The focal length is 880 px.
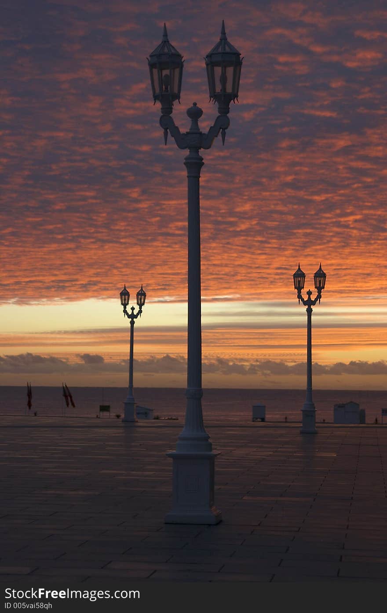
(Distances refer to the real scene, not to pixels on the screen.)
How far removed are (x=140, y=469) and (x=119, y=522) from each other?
26.1 ft

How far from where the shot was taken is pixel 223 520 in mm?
13734

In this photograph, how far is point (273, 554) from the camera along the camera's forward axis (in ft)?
35.6

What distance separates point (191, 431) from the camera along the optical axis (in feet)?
46.0

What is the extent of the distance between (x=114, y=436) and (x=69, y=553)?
23.3 m

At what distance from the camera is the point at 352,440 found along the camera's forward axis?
32.7 metres

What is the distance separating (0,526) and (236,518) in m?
3.64

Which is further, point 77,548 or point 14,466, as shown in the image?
point 14,466

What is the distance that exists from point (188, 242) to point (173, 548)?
5.27 metres

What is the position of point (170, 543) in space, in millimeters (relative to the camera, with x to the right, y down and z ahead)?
(-304, 3122, 11625)

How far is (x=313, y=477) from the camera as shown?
64.1ft

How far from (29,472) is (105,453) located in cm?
571

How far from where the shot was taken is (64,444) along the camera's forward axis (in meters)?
29.2

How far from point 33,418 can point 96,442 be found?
59.4 ft

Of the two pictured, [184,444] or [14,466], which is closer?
[184,444]

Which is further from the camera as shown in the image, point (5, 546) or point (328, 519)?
point (328, 519)
